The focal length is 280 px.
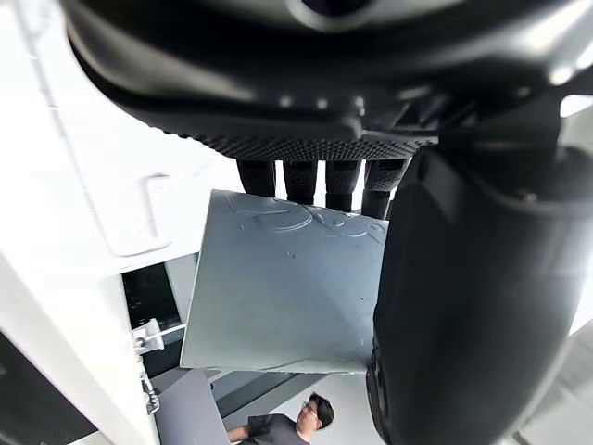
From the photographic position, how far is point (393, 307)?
0.070 m

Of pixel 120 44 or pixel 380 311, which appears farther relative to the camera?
pixel 380 311

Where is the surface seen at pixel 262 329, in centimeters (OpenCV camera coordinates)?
(-1.5, 3.0, 9.1)

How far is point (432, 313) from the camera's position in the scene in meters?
0.061

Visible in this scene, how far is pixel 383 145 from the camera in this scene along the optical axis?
0.068m

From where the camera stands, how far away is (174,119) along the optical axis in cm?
6.1

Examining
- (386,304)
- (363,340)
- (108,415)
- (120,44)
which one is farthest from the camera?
(108,415)

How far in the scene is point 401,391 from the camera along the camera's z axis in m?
0.068

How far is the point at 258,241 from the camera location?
9.6 cm

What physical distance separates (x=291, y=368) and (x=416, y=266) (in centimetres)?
5.8

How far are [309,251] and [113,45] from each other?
0.240 ft

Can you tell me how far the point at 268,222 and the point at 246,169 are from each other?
2.4 centimetres

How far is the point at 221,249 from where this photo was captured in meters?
0.092

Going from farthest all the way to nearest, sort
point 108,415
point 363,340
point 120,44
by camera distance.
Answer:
point 108,415 → point 363,340 → point 120,44

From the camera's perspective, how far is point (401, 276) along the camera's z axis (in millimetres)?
67

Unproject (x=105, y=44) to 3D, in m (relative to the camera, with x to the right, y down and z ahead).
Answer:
(-0.036, -0.034, 0.049)

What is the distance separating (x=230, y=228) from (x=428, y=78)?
71 millimetres

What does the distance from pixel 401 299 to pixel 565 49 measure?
0.180 feet

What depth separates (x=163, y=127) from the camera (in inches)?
2.56

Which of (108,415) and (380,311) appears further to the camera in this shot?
(108,415)

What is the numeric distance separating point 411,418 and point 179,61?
0.091m

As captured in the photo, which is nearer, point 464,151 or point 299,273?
point 464,151

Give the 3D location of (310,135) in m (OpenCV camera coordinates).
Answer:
(0.001, -0.023, 0.063)
